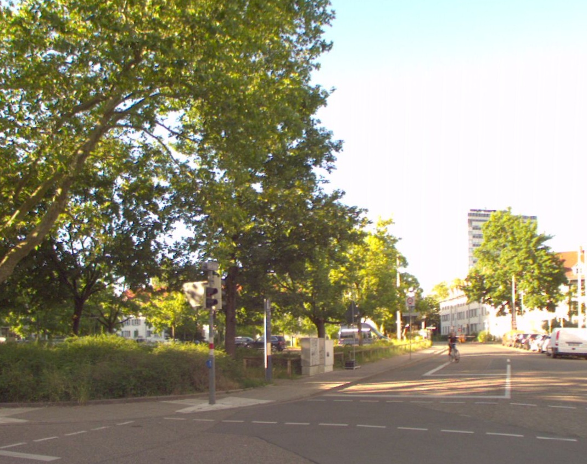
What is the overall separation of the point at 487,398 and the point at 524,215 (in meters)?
73.8

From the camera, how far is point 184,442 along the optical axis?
25.1ft

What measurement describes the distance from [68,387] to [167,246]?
1198 centimetres

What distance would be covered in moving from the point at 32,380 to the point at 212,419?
202 inches

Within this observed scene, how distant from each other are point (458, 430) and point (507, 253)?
76458mm

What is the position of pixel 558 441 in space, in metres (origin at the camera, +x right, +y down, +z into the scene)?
(3.75, 2.98, 8.00)

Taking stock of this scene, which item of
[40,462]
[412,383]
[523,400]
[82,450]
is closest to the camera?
[40,462]

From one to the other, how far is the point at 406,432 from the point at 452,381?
34.4ft

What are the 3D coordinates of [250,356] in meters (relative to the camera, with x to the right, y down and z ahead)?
(-1.74, 4.74, 20.46)

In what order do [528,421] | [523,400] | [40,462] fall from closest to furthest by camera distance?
[40,462]
[528,421]
[523,400]

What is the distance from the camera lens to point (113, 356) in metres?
13.5

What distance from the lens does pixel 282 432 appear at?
8.43m

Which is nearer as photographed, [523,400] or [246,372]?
[523,400]

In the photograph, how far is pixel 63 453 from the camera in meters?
6.72

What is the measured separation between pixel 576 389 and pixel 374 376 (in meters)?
7.45

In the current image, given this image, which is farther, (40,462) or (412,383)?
(412,383)

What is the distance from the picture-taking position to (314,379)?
18879 mm

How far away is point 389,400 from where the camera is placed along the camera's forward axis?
13147mm

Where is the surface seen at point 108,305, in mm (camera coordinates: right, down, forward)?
(-14477, 5370, 39545)

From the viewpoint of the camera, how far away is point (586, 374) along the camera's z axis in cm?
2128

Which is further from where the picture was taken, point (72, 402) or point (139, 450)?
point (72, 402)

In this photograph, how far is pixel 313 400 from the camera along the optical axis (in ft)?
44.6

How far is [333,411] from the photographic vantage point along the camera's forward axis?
11.2 meters
